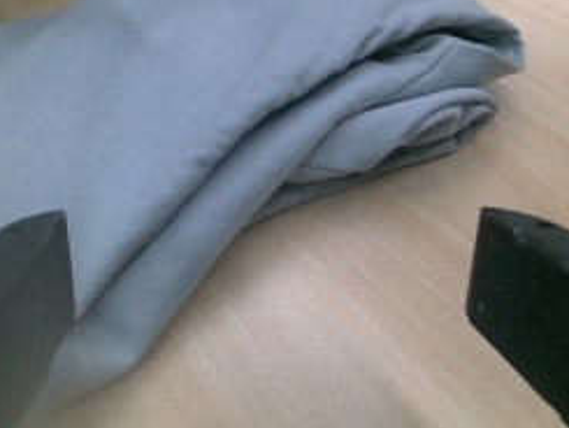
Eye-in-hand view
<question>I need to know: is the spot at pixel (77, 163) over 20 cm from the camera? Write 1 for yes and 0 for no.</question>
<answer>0</answer>
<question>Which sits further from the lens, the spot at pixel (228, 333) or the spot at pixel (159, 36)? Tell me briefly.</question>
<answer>The spot at pixel (159, 36).</answer>
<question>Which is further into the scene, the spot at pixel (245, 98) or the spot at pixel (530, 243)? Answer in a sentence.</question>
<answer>The spot at pixel (245, 98) lies farther out.</answer>
